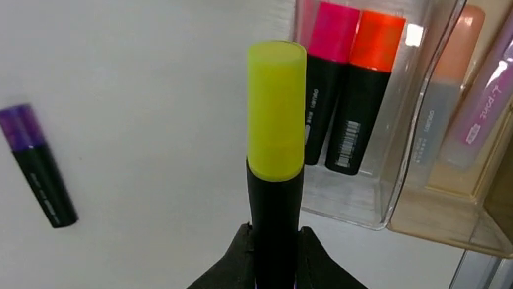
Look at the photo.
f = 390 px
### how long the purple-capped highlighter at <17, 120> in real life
10.3 centimetres or so.

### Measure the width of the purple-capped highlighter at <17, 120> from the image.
About 2.6 centimetres across.

